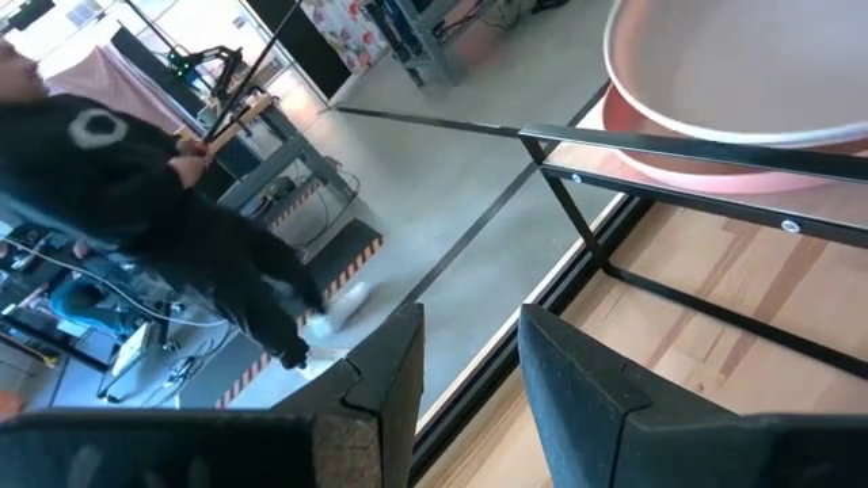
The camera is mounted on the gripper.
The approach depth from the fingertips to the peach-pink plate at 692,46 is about 19.9 centimetres.
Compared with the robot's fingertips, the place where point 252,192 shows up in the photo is higher.
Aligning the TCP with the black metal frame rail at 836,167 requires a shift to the right.
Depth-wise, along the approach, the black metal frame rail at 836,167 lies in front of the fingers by 6.7 centimetres.
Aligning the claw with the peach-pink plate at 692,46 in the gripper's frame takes 14.7 centimetres right and 8.0 centimetres up.
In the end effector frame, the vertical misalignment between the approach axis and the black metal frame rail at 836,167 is 2.8 centimetres up.
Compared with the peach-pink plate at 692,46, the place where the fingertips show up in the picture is lower.
